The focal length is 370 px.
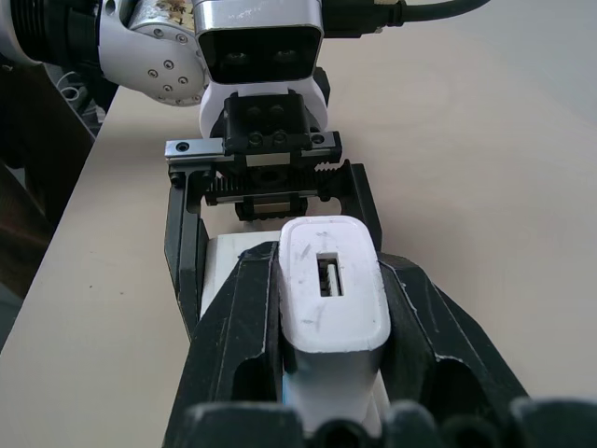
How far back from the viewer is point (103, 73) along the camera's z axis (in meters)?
0.216

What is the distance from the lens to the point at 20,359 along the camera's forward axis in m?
0.143

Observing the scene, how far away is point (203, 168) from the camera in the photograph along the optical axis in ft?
0.496

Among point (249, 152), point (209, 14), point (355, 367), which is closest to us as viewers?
point (355, 367)

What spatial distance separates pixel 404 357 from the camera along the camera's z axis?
0.068 meters

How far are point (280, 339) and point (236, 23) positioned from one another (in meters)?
0.093

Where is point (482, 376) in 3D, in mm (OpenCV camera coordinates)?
(30, 24, 58)

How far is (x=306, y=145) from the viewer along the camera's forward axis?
14.5 cm

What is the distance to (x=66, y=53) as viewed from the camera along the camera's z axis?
0.208m

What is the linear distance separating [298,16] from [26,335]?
0.162m

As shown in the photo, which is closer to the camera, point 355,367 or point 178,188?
point 355,367

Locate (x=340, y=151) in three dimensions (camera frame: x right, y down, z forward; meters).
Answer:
(0.019, -0.029, 0.150)

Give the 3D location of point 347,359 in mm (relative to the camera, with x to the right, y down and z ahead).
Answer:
(11, 27, 72)

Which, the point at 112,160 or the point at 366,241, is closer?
the point at 366,241

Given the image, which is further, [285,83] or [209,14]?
[285,83]

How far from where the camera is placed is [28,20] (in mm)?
197

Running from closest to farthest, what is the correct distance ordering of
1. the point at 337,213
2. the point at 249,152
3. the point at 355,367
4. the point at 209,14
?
the point at 355,367
the point at 209,14
the point at 249,152
the point at 337,213

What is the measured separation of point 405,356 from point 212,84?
138 millimetres

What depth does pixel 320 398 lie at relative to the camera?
82 mm

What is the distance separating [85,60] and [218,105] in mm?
107

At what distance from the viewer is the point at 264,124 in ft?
0.481

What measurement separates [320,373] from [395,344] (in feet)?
0.053
